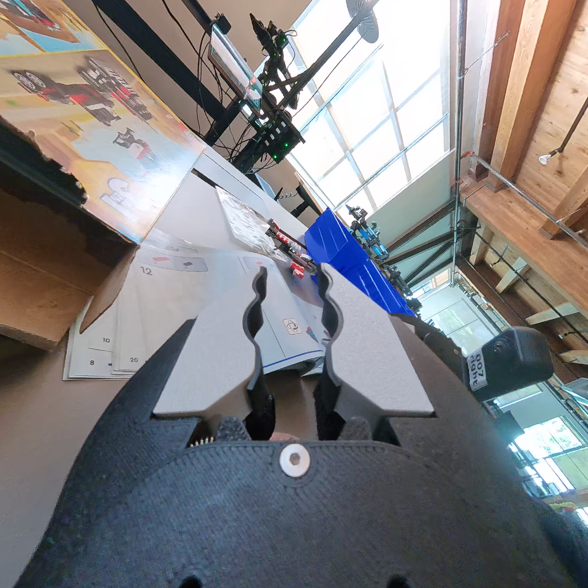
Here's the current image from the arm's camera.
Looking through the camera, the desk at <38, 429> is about 9.4 cm away.
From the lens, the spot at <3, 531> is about 7.6 cm away.
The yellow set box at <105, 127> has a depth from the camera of 16.2 cm.
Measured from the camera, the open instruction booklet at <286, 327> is 22.8 cm away.
